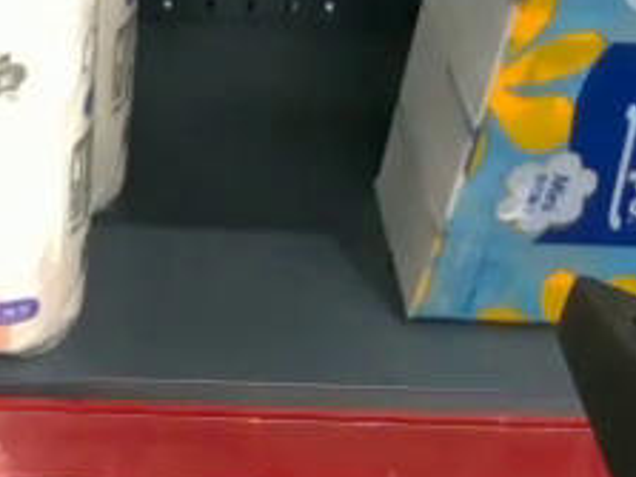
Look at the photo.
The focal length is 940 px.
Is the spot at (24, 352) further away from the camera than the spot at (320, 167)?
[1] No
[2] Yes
1

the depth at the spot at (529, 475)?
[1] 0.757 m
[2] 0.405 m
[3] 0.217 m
2

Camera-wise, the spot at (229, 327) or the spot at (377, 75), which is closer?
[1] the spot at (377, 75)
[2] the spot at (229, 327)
2

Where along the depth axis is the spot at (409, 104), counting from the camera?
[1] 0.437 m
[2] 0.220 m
1

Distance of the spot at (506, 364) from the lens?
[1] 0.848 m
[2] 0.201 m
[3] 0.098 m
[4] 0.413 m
4

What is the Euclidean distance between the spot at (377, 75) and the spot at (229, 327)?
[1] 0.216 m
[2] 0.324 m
1

